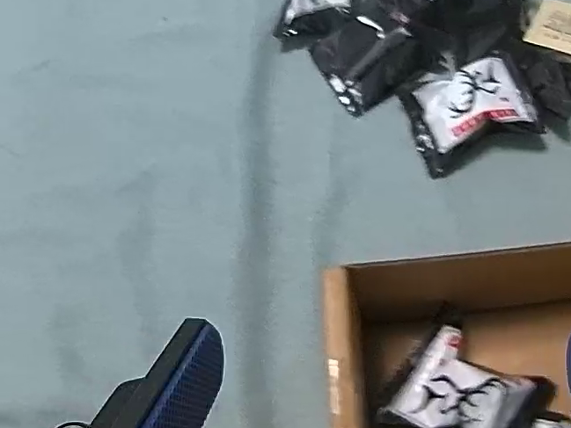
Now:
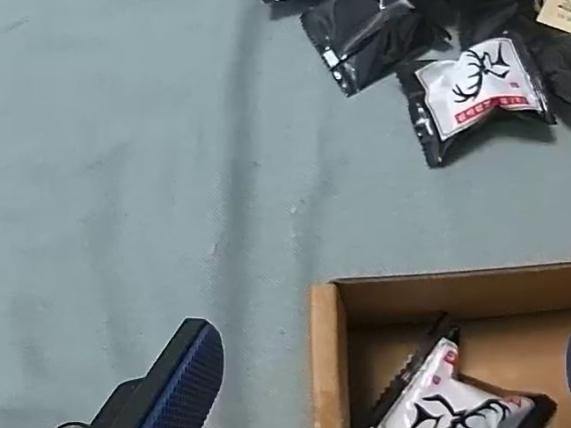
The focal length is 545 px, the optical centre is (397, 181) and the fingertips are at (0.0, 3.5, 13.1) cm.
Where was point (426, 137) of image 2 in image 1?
[426, 151]
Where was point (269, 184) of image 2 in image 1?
[287, 197]
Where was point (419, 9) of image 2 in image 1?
[415, 36]
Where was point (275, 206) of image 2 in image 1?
[293, 216]
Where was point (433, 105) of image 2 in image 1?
[431, 121]
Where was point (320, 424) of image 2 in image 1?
[337, 410]
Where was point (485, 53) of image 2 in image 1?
[476, 72]
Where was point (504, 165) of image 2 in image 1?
[500, 173]
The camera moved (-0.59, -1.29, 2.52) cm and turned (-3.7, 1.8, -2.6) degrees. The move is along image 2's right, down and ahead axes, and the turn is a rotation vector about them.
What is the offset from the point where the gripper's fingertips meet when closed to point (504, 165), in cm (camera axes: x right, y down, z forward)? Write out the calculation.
Same point in image 1: (500, 173)
Lens distortion: small
Corrected for the turn = (500, 173) rotated by (3.7, -1.8, 2.6) degrees = (484, 142)
Shift in y = 142 - 165 = -23 px
Pixels from centre = 142 - 181 = -39 px
Depth = (focal length * move down - pixels from centre * move ahead) / shift = (545 * (-1.29) - (-39) * 2.52) / (-23) = (-703.05 - (-98.28)) / (-23) = -604.77 / (-23) = 26.3 cm
Right of the camera = (x - centre x) * depth / focal length = (504 - 397) * 26.3 / 545 = 5.2 cm
Down from the camera = (y - centre y) * depth / focal length = (165 - 181) * 26.3 / 545 = -0.8 cm
From the fingertips = (right, down, depth) - fingertips = (5.2, -0.8, 26.3) - (0.0, 3.5, 13.1) = (5.2, -4.3, 13.2) cm
Would closing now pinch that exact spot? no
